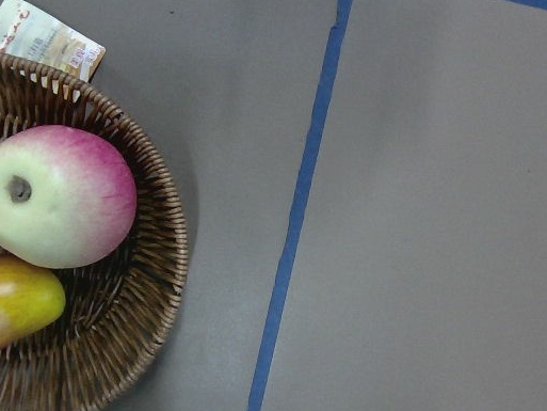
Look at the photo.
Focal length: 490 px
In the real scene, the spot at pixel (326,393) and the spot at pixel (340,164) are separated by 0.163 metres, point to point.
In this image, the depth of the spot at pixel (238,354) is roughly 0.348 metres.
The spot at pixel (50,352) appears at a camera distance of 0.327 metres.
